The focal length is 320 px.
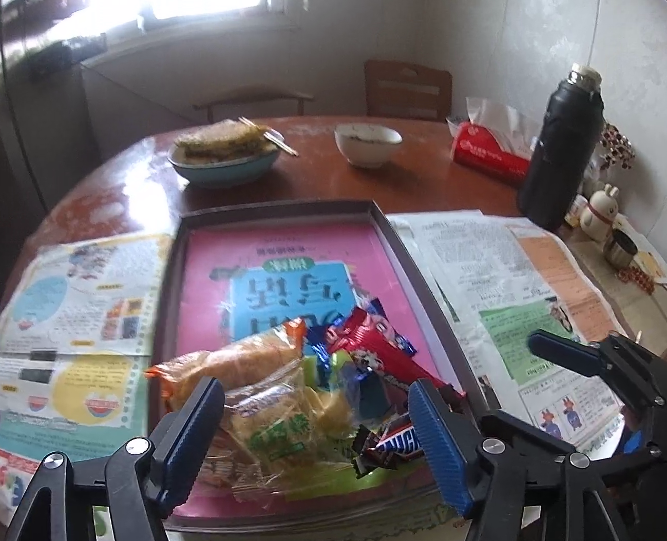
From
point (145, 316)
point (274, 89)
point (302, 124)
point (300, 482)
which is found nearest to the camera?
point (300, 482)

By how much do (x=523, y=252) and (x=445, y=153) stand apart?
1.114 feet

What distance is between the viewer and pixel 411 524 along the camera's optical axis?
15.7 cm

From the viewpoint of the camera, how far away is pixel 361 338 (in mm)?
199

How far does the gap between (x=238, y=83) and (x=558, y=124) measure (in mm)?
1178

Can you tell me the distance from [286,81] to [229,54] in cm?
27.4

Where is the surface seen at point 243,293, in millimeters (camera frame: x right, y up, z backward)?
(-82, -20, -281)

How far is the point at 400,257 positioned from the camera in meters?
0.309

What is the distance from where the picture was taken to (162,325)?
0.741 ft

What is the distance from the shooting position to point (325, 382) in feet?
0.618

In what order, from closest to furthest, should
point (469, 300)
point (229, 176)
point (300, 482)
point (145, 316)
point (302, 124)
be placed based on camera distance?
point (300, 482), point (145, 316), point (469, 300), point (229, 176), point (302, 124)

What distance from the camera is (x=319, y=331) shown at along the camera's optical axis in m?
0.252

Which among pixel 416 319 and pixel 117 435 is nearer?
pixel 117 435

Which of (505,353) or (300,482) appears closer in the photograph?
(300,482)

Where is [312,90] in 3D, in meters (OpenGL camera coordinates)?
(-0.080, 0.788, -1.220)

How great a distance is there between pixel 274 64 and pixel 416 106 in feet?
2.023

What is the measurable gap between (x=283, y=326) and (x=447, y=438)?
140 millimetres

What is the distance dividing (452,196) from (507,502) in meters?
0.492

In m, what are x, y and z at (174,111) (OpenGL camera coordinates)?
(-0.639, 0.674, -1.072)

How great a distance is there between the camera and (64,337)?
0.229m

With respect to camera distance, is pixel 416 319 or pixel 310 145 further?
pixel 310 145

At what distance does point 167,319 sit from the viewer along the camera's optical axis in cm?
23.8

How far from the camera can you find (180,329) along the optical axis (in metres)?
0.244
